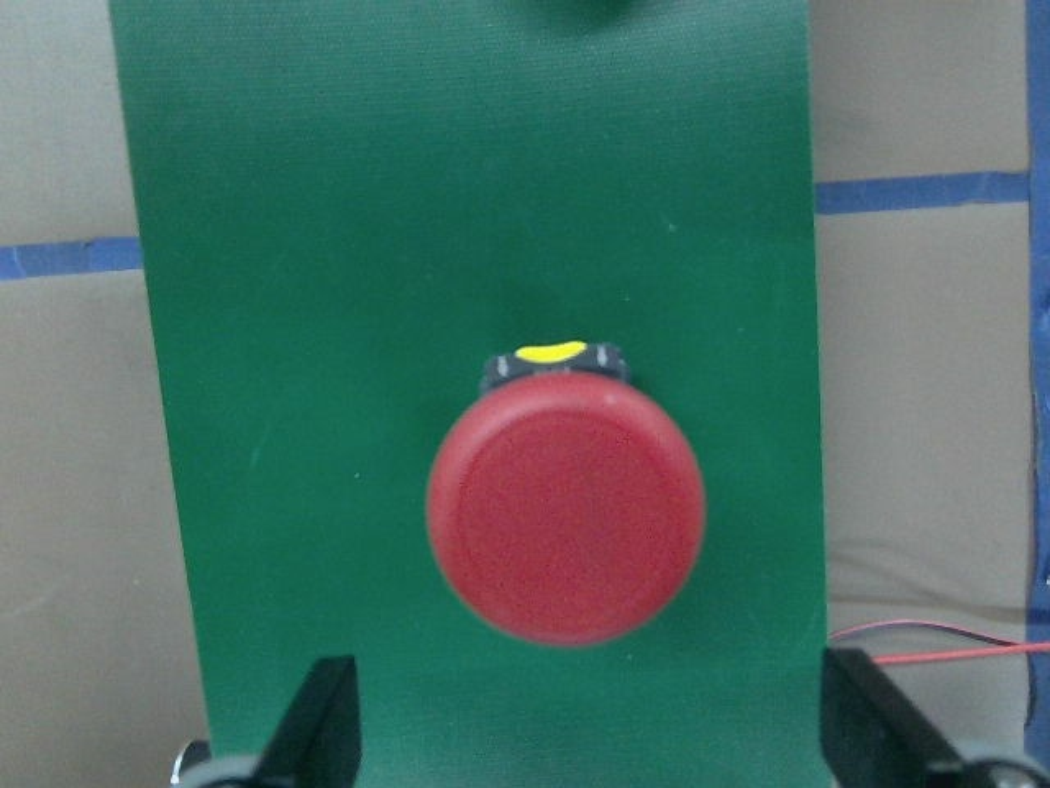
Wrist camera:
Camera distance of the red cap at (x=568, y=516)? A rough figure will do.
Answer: 14 centimetres.
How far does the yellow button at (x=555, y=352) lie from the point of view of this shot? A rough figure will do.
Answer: 17 centimetres.
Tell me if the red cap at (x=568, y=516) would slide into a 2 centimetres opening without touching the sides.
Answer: No.
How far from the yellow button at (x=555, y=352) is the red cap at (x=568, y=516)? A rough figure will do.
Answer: 4 centimetres.
